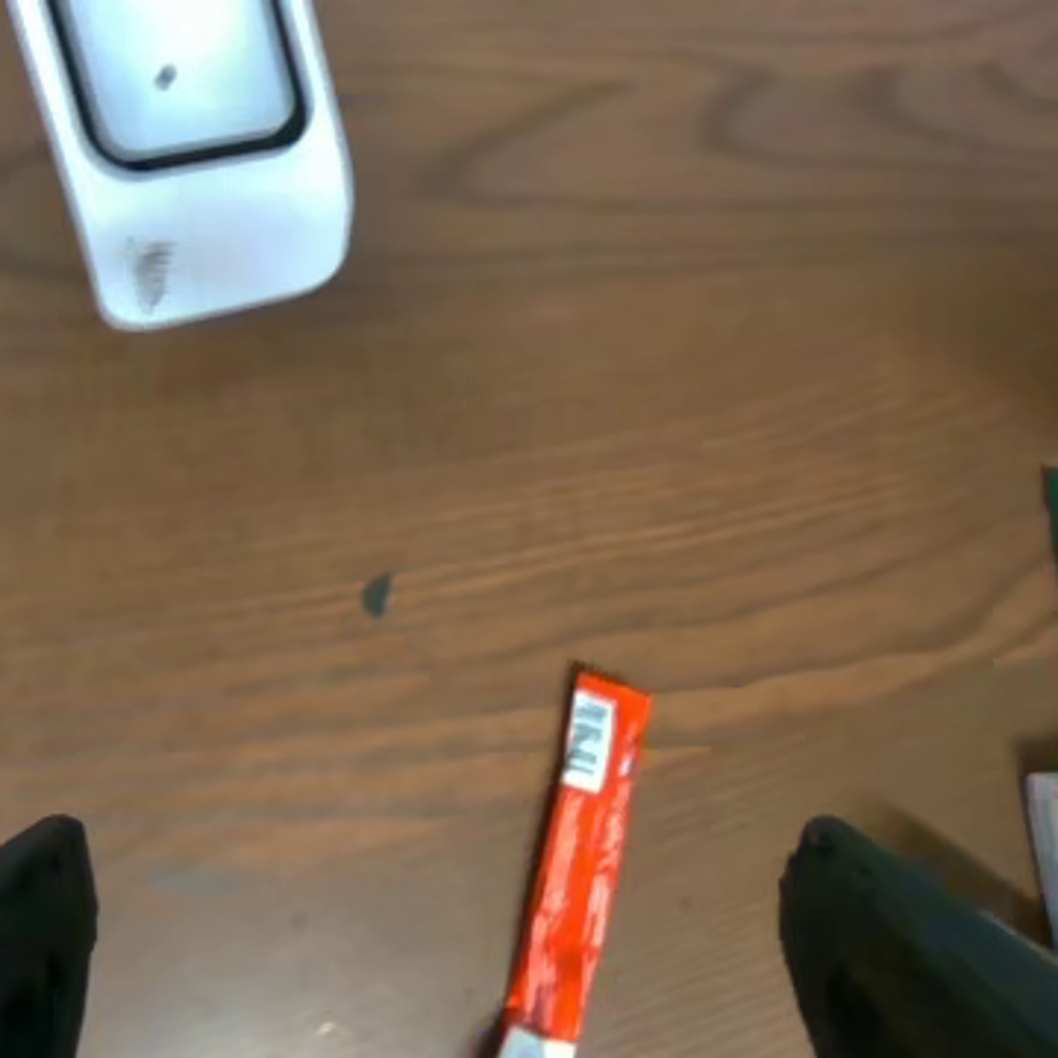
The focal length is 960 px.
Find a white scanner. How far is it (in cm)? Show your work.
Location: (183, 83)
Edge pixels: (60, 171), (334, 103)
Size in pixels = √((334 − 60)² + (171 − 103)²) = 282 px
Physical size ≈ 8.9 cm
Depth = focal length × physical size ÷ size in pixels = 960 × 8.9 ÷ 282 = 30.3 cm
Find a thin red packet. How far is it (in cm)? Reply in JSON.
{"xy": [609, 715], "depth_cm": 34.9}
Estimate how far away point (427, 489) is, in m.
0.360
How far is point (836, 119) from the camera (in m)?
0.447
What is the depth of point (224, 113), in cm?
30.0
